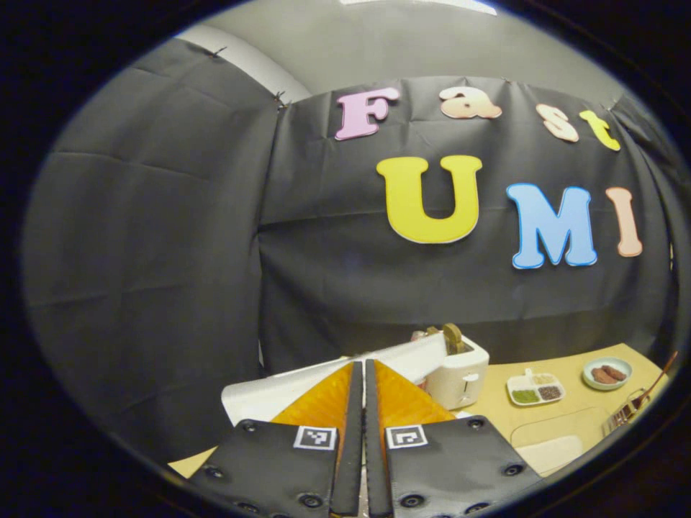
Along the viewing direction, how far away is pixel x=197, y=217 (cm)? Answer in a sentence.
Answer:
From the viewpoint of this photo, pixel x=197, y=217 is 66.6 centimetres away.
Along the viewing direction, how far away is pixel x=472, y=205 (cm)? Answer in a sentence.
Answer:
From the viewpoint of this photo, pixel x=472, y=205 is 63.1 centimetres away.
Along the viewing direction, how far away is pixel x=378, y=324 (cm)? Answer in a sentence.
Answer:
From the viewpoint of this photo, pixel x=378, y=324 is 73.9 centimetres away.
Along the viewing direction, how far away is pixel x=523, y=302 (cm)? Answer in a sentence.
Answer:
From the viewpoint of this photo, pixel x=523, y=302 is 55.2 centimetres away.
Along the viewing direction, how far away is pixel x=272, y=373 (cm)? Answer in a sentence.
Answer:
From the viewpoint of this photo, pixel x=272, y=373 is 92.7 centimetres away.
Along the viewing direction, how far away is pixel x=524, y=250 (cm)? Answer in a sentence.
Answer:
From the viewpoint of this photo, pixel x=524, y=250 is 56.4 centimetres away.
